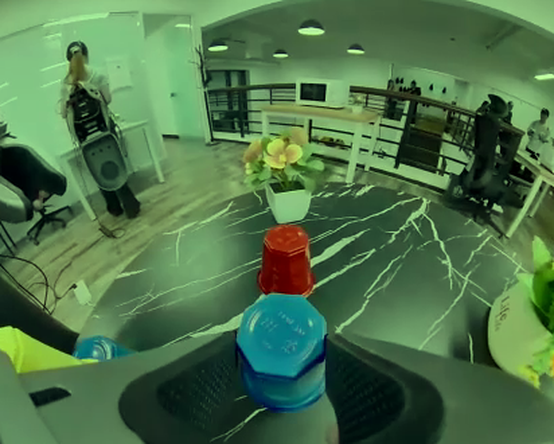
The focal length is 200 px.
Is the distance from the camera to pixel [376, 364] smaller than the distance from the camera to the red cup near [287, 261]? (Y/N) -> Y
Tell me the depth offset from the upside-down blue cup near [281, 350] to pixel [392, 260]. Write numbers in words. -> nineteen centimetres
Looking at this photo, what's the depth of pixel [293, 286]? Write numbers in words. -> twenty-four centimetres
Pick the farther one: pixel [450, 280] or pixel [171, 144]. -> pixel [171, 144]
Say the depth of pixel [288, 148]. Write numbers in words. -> thirty-one centimetres
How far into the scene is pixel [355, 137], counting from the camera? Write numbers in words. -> one hundred fifty-seven centimetres
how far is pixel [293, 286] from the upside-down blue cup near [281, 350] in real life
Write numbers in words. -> fourteen centimetres
